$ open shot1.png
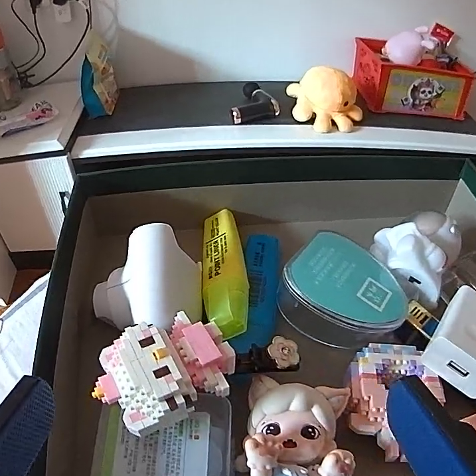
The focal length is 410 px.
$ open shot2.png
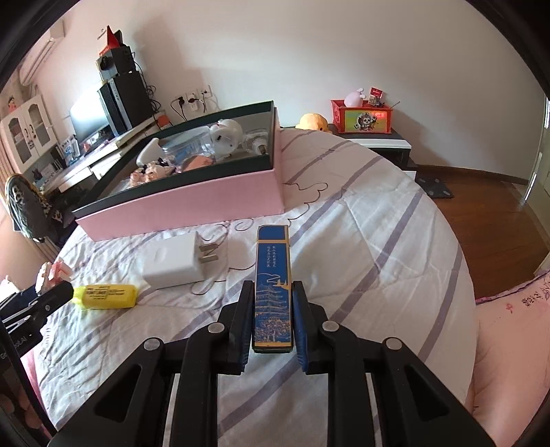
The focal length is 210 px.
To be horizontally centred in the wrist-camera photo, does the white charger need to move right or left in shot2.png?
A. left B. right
B. right
